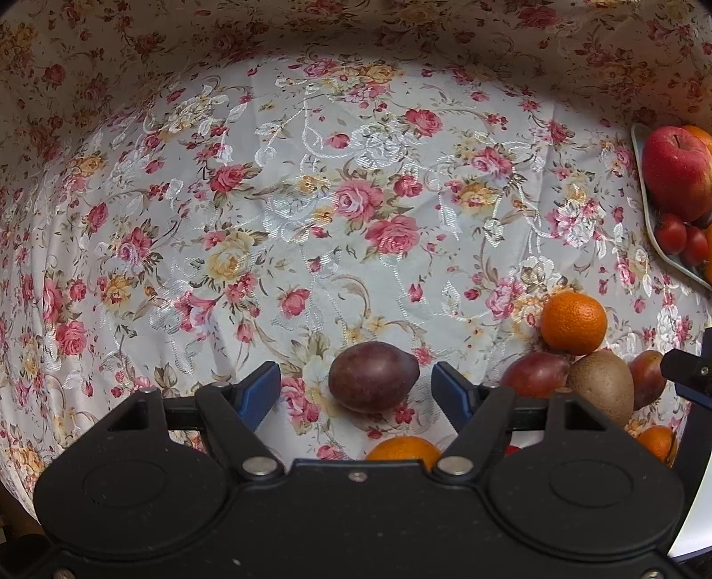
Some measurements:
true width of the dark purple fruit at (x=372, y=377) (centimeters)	3.7
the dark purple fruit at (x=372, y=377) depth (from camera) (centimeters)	14.0
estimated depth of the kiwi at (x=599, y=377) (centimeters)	13.3
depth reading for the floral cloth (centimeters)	18.3
